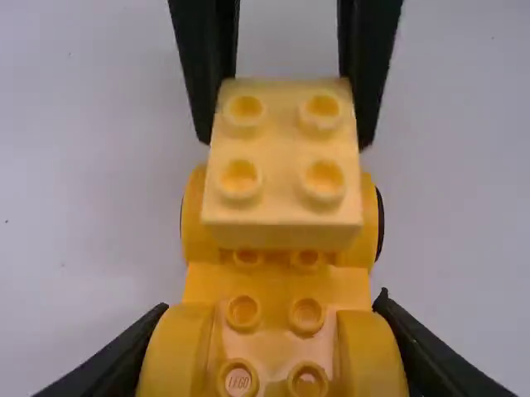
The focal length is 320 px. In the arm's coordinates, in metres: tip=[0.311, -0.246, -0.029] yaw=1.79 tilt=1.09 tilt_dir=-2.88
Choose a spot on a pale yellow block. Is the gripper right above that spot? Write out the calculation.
Pale yellow block: pixel (282, 189)
Where the gripper would land: (273, 318)
Gap right in the image ≈ 0.005 m
Gap up in the image ≈ 0.011 m
Image right, in the arm's axes = (cos(yaw), sin(yaw)) = (cos(1.79), sin(1.79)) = (-0.217, 0.976)
Image up, in the arm's axes = (-sin(yaw), cos(yaw)) = (-0.976, -0.217)
Move = gap right × image right + gap up × image up = 0.005 × (-0.217, 0.976) + 0.011 × (-0.976, -0.217) = (-0.012, 0.002) m
New position = tip + move = (0.311, -0.246) + (-0.012, 0.002) = (0.299, -0.244) m
Length of the move = √((-0.012)² + 0.002²) = 0.012 m
Lined up (within 0.02 m)? 0.012 < 0.02, so yes
